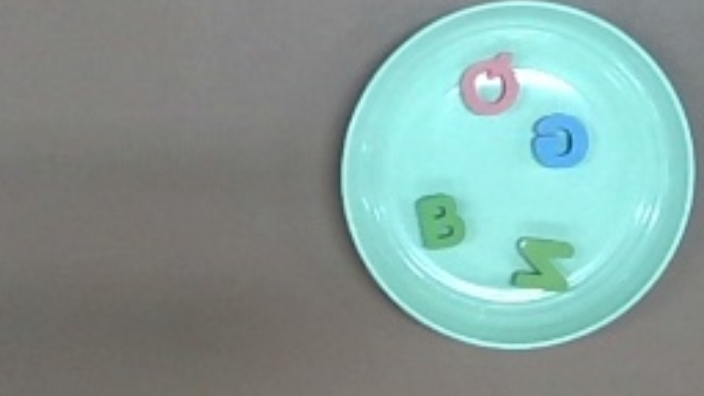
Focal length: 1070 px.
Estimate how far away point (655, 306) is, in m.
0.630
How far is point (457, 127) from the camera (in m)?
0.618
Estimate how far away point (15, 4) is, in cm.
61.8
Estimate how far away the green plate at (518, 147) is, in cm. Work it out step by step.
Physical size ≈ 19.9 cm
Opposite edges: (393, 299), (642, 50)
Apparent size = sqrt((642 - 393)^2 + (299 - 50)^2) = 352 px
Depth = focal length * physical size / apparent size = 1070 * 19.9 / 352 = 60.5 cm
